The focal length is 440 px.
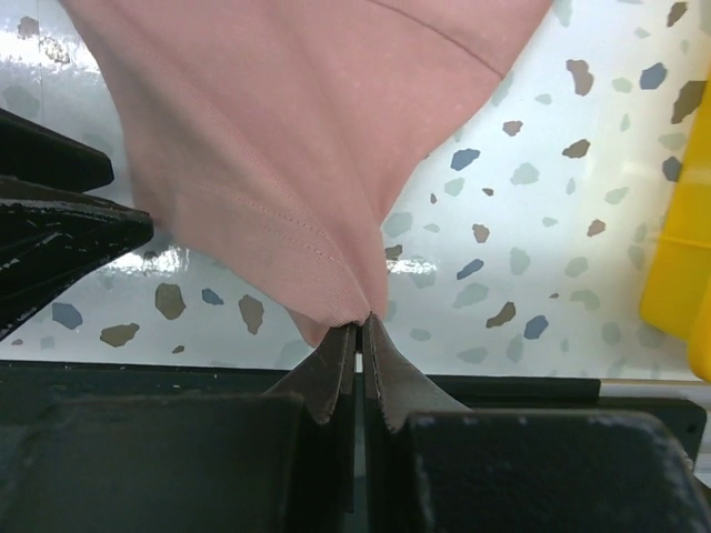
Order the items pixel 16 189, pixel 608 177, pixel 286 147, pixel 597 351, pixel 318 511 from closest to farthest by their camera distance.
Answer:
pixel 318 511 → pixel 16 189 → pixel 286 147 → pixel 608 177 → pixel 597 351

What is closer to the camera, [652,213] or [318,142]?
[318,142]

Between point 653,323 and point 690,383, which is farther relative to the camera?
point 690,383

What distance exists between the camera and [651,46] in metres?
0.22

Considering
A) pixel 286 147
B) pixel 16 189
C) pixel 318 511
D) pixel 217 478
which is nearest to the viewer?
pixel 217 478

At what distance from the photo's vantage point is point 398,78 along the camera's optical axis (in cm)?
20.5

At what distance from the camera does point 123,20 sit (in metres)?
0.17

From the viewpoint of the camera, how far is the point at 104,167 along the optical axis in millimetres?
174

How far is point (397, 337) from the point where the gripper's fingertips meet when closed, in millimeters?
92

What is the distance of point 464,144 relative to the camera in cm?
22.0

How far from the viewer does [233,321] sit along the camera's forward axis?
0.23 meters

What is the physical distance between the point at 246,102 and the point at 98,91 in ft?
0.27

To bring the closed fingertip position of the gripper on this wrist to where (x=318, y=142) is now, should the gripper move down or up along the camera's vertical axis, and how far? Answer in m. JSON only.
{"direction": "up", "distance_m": 0.068}

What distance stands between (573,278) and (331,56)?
173mm

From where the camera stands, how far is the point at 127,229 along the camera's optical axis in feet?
0.50

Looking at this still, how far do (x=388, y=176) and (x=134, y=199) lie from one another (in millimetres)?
117

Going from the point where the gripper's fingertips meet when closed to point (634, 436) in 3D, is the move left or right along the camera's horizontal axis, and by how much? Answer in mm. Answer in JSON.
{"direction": "right", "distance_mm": 21}

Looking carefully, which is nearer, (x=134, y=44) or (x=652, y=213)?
(x=134, y=44)

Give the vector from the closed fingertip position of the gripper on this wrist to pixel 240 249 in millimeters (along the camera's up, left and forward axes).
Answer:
(27, 43, 8)

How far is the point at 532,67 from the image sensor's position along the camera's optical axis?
0.22 meters

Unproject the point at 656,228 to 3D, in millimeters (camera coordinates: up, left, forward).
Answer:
(25, -164, 244)

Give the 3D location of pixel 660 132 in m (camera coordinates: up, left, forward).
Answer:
(0.076, -0.159, 0.232)

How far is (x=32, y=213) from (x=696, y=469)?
0.37 meters

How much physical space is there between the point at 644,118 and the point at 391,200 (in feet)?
0.47

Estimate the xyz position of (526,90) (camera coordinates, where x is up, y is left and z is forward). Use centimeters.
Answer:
(9.2, -8.1, 21.8)

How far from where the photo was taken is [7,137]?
140 millimetres

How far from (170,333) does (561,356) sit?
21.7 cm
